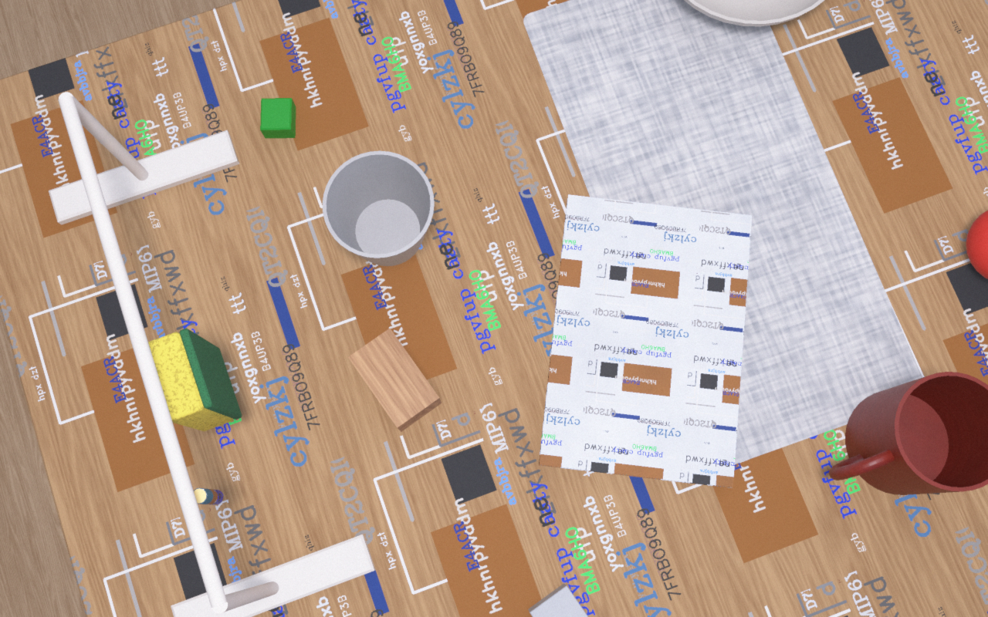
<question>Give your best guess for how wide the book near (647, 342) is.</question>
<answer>approx. 15.7 centimeters</answer>
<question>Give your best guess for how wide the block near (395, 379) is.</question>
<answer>approx. 4.0 centimeters</answer>
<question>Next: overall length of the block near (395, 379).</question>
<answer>approx. 7.3 centimeters</answer>
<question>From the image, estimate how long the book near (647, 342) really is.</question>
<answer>approx. 23.0 centimeters</answer>
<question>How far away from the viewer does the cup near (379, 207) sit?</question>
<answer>approx. 88.7 centimeters</answer>
